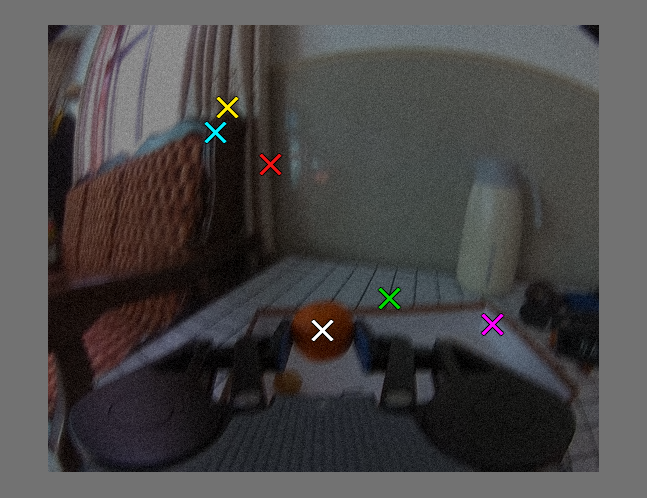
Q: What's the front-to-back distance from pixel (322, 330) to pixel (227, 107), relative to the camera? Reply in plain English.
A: Approximately 475 millimeters.
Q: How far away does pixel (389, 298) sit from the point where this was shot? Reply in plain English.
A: Close to 456 millimeters.
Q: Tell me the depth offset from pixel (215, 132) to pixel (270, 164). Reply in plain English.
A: Around 160 millimeters, I think.
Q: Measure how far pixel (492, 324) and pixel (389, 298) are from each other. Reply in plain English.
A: 196 millimeters
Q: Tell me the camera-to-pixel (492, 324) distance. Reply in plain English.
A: Pixel (492, 324) sits about 305 millimeters away.
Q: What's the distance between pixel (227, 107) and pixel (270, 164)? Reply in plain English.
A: That's roughly 222 millimeters.
